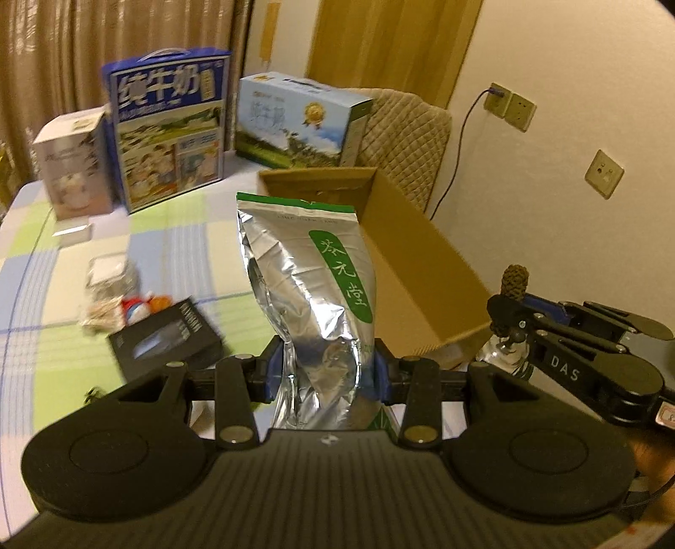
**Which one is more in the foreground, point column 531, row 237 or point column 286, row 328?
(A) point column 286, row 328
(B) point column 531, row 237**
A

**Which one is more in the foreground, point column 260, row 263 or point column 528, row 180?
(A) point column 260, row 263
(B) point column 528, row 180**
A

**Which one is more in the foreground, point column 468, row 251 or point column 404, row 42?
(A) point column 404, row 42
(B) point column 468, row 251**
A

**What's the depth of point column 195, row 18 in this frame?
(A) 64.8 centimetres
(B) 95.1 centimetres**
B

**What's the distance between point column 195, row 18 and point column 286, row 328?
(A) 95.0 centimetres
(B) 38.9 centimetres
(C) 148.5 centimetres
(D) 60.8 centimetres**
C

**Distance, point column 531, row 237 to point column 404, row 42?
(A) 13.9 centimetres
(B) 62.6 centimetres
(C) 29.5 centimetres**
B

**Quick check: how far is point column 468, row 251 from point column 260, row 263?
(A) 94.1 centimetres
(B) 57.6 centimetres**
A

